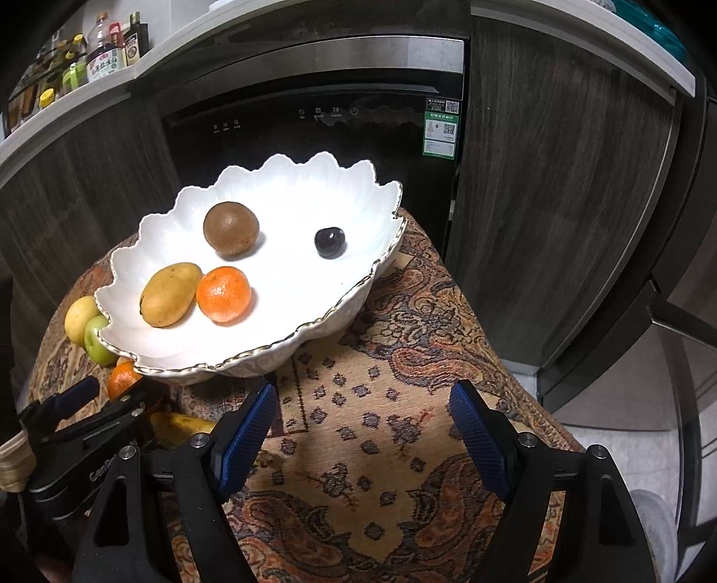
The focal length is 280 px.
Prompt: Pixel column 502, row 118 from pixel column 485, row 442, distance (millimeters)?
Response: Looks like 361mm.

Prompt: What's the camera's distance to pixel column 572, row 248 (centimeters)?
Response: Depth: 34.3cm.

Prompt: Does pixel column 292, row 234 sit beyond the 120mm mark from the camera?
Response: yes

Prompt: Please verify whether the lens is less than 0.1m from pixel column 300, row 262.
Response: no

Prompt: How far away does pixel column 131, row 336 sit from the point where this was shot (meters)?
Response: I'd estimate 0.159m.

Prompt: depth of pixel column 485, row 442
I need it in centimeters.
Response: 7.6cm from the camera.

